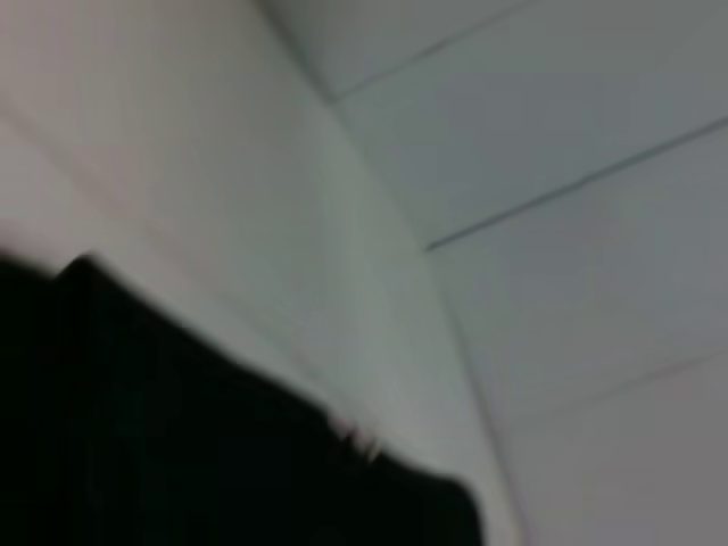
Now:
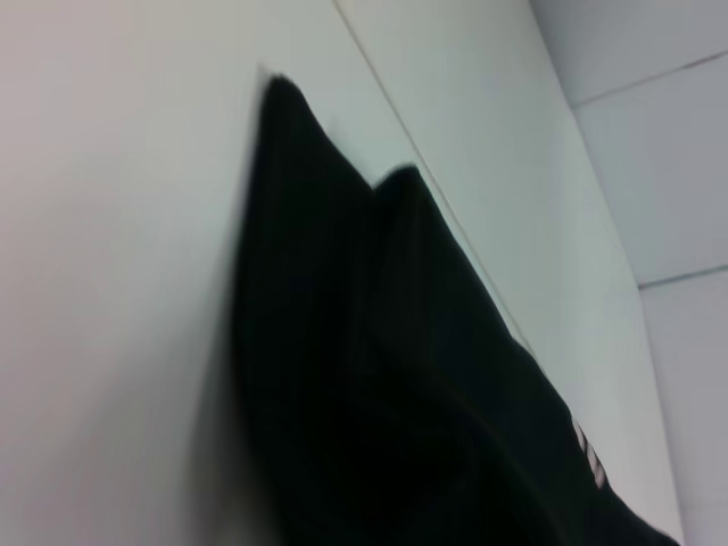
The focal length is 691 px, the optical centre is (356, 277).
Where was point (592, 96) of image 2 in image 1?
[347, 84]
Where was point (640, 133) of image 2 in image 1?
[398, 112]
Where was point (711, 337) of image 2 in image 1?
[494, 282]
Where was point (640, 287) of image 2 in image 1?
[429, 247]
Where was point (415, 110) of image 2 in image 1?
[124, 167]
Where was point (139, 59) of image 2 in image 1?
out of view
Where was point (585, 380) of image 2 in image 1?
[367, 362]
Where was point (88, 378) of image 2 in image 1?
out of view
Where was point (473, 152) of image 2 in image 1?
[207, 185]
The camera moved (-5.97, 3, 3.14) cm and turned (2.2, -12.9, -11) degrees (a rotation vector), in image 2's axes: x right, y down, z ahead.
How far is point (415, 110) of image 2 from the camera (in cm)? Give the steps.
Match in image 1: (124, 167)
Lens distortion: small
Without the rotation = (124, 167) rotated by (-2.2, 12.9, 11) degrees = (309, 173)
Parallax in x = 309 - 415 = -106 px
Pixels from centre = 309 - 356 = -47 px
Depth = (focal length * move right - pixels from centre * move ahead) / parallax = (691 * (-5.97) - (-47) * 3.14) / (-106) = (-4125.27 - (-147.58)) / (-106) = -3977.69 / (-106) = 37.5 cm
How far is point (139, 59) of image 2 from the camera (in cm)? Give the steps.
Match in image 1: out of view, so can't triangulate
Estimated depth: about 18.8 cm
